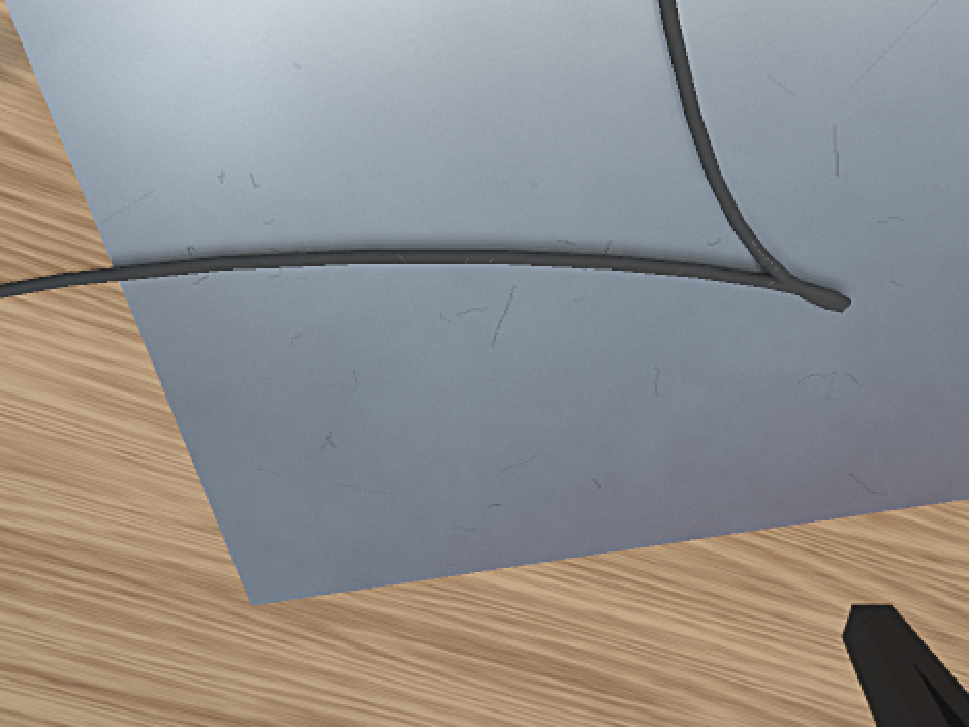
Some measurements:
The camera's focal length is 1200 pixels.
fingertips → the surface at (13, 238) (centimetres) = 24.9
